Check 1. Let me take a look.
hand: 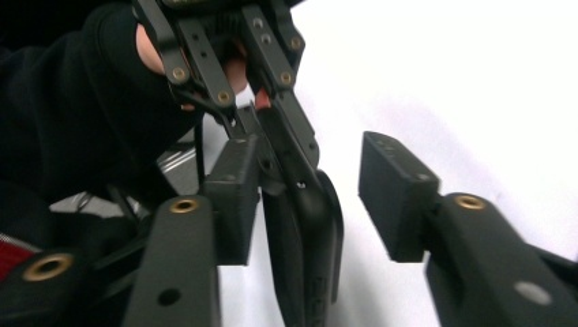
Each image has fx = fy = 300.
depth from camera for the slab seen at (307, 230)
I'd say 126 millimeters.

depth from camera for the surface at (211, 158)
377 millimeters, roughly.

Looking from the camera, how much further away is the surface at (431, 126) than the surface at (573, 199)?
That's about 72 millimeters.

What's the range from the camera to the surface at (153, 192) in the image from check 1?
471 millimeters or so.

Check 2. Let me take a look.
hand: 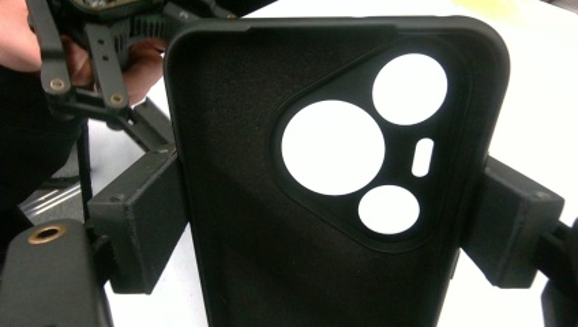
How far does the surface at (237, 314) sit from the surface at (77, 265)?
About 61 millimeters.

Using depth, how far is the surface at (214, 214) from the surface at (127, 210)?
28 millimeters or so.

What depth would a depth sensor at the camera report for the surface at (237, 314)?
Its depth is about 102 millimeters.

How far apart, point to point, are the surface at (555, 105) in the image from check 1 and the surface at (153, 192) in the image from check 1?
Around 497 millimeters.

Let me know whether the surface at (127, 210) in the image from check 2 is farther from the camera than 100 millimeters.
No.

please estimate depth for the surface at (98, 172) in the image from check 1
Roughly 325 millimeters from the viewpoint.

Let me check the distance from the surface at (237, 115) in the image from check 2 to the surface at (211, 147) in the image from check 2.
~12 millimeters

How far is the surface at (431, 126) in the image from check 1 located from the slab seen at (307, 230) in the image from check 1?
Straight line: 197 millimeters.

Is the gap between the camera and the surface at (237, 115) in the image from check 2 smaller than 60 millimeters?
No.

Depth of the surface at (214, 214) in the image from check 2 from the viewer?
Roughly 86 millimeters.

